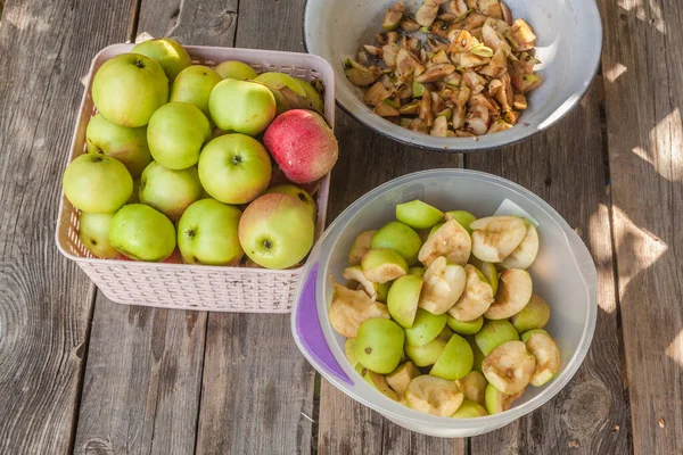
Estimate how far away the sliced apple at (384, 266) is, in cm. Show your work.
Edges: (361, 266), (408, 266)
Actual size ≈ 7.2 cm
Size in pixels = 408 - 361 = 47 px
Focal length ≈ 650 px
Distance from the camera = focal length * actual size / size in pixels = 650 * 7.2 / 47 = 99.6 cm
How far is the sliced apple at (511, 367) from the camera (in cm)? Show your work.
Edges: (509, 341), (509, 395)
Actual size ≈ 8.0 cm
Size in pixels = 395 - 341 = 54 px
Distance from the camera = focal length * actual size / size in pixels = 650 * 8.0 / 54 = 96.3 cm
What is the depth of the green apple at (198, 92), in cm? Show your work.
Edges: (202, 65), (188, 103)
Actual size ≈ 6.0 cm
Size in pixels = sqrt((202 - 188)^2 + (103 - 65)^2) = 40 px
Distance from the camera = focal length * actual size / size in pixels = 650 * 6.0 / 40 = 97.5 cm
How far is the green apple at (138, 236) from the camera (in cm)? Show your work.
Edges: (108, 232), (176, 232)
Actual size ≈ 9.4 cm
Size in pixels = 176 - 108 = 68 px
Distance from the camera = focal length * actual size / size in pixels = 650 * 9.4 / 68 = 89.9 cm
